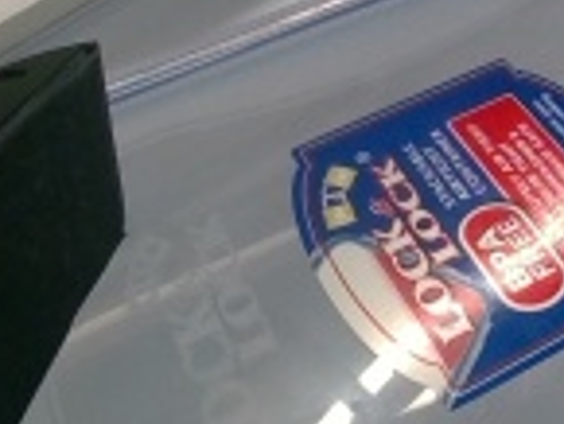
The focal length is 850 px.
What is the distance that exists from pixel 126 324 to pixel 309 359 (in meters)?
0.045

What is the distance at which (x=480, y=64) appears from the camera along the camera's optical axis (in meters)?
0.242

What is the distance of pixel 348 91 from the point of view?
0.802 feet

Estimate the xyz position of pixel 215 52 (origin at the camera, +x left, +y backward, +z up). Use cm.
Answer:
(2.0, -26.1, 4.9)

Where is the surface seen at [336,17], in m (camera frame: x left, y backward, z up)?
(-0.018, -0.264, 0.062)

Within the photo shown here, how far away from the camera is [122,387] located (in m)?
0.201

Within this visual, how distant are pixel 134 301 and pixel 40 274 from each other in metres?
0.123

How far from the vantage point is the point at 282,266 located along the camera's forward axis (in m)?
0.213

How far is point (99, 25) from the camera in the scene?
0.276 m

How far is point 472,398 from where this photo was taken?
0.185 meters

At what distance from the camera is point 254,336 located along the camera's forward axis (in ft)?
0.666

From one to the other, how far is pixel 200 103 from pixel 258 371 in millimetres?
88

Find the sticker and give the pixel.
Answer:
(546, 173)

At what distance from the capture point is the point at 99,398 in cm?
20.0

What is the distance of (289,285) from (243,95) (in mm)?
67
